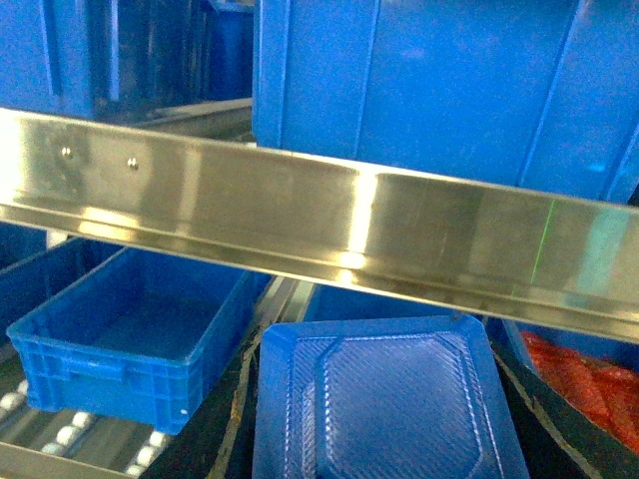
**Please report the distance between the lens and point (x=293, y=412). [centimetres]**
Maybe 6.9 cm.

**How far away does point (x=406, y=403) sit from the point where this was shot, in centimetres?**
Its depth is about 7.1 cm.

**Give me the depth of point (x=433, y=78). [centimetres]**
30.3 cm from the camera.

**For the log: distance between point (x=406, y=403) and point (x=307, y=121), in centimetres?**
Somewhere around 29.1 cm.

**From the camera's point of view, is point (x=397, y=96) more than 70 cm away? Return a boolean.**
False

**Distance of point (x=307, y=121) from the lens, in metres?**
The camera is 0.328 m from point (x=307, y=121).

